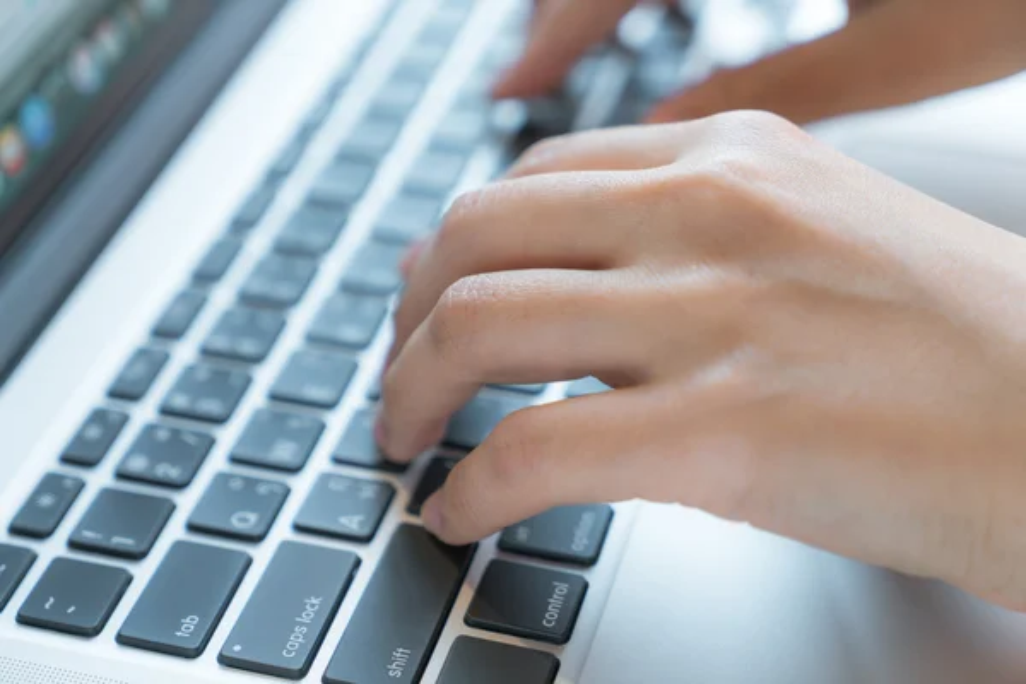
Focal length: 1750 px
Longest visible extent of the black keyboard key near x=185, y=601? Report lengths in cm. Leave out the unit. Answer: 2.5
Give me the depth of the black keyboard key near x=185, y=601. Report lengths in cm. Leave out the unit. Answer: 32.9
